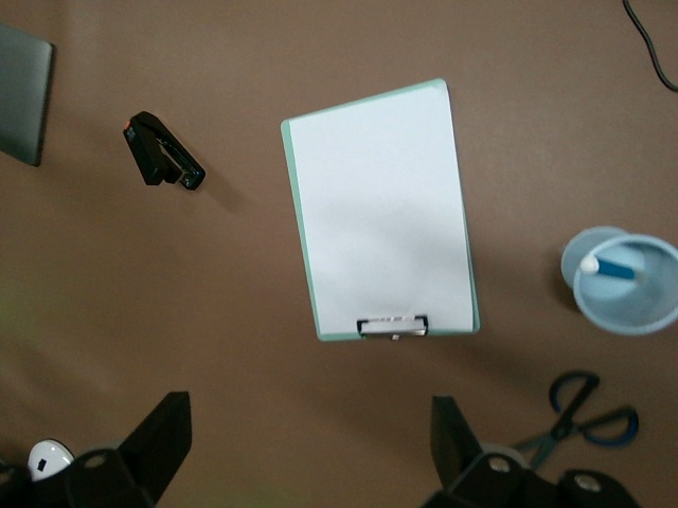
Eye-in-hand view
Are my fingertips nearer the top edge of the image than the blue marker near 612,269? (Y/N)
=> N
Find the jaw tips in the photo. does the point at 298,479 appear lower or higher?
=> lower
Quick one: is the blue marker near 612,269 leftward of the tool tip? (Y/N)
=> N
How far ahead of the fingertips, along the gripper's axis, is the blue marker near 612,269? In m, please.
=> roughly 0.270 m
